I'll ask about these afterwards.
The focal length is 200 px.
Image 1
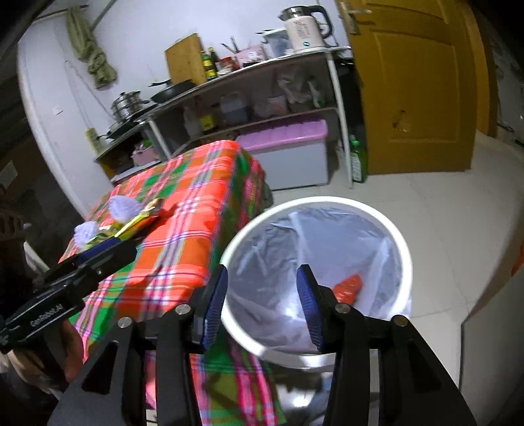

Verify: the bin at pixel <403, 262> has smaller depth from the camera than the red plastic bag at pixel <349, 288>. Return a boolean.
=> True
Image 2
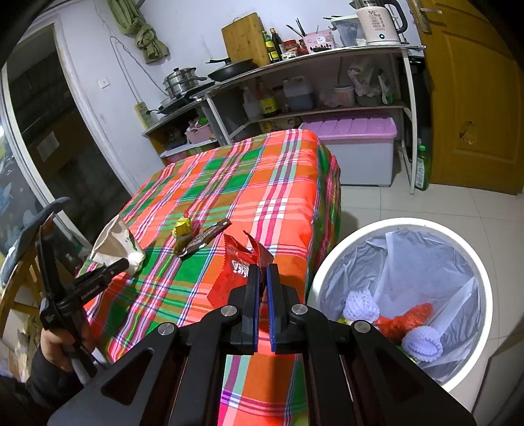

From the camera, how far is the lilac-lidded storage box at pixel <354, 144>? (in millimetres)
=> 830 mm.
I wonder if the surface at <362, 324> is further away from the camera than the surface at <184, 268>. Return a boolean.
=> False
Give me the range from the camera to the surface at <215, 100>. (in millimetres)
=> 1012 mm.
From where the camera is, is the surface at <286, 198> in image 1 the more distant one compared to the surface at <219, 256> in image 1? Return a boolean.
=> True
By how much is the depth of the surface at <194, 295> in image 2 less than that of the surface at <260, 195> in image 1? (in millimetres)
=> 303 mm.
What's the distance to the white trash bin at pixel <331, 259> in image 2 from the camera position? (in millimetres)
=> 238 mm.
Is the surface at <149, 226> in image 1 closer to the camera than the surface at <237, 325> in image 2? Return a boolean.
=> False
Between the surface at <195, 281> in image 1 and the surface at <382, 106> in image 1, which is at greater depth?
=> The surface at <382, 106> in image 1.
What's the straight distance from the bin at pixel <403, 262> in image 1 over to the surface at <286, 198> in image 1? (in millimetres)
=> 949 mm.
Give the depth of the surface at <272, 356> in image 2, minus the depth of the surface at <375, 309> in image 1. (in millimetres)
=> -98 mm.
